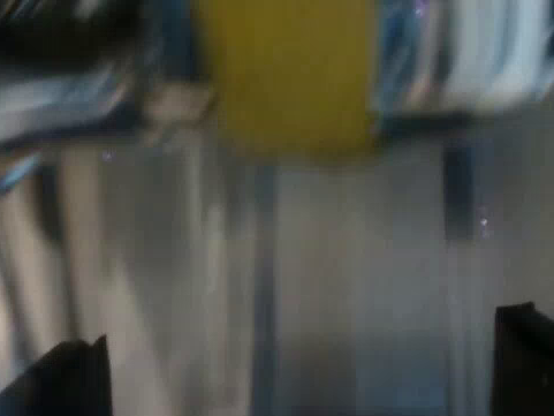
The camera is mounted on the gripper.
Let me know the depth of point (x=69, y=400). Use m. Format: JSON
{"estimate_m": 0.091}
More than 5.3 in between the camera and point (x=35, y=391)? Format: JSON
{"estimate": false}
